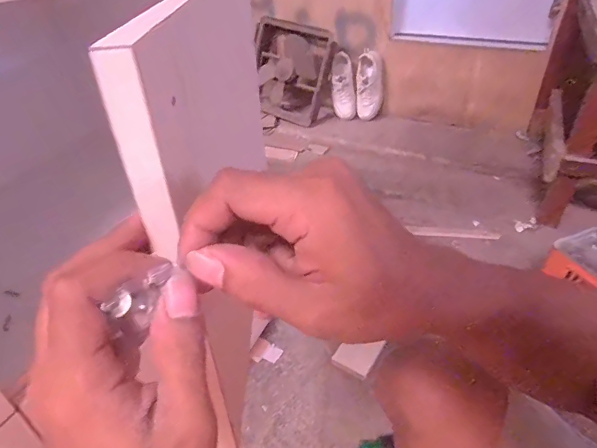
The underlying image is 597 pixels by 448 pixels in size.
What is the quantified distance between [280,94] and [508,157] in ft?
3.22

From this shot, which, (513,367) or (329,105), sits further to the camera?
(329,105)

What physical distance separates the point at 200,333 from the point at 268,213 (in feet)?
0.20

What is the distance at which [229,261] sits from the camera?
0.593 ft

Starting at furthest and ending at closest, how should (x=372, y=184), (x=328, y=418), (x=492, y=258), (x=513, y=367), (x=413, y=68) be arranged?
1. (x=413, y=68)
2. (x=372, y=184)
3. (x=492, y=258)
4. (x=328, y=418)
5. (x=513, y=367)

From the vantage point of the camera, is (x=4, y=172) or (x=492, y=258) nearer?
(x=4, y=172)

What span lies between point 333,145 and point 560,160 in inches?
32.81

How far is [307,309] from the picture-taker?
18.0cm

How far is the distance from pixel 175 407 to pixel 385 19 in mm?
1876

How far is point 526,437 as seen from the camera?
13.77 inches

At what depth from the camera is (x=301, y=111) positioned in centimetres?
186.4

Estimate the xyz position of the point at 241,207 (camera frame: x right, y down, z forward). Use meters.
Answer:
(-0.024, -0.007, 0.172)

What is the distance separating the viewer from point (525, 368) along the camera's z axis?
0.35 metres

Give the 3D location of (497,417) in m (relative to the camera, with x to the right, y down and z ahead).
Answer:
(0.173, 0.169, 0.362)

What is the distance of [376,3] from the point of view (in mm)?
1719

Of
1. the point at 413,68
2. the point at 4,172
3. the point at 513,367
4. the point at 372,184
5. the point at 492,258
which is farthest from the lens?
the point at 413,68

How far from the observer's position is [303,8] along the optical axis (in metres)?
1.85

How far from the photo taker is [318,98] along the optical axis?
6.044 ft

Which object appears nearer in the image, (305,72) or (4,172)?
(4,172)

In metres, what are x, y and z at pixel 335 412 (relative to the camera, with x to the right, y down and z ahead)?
(0.073, 0.370, 0.812)

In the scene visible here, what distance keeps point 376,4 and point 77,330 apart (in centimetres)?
187.2

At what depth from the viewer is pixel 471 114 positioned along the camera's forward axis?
1657 mm
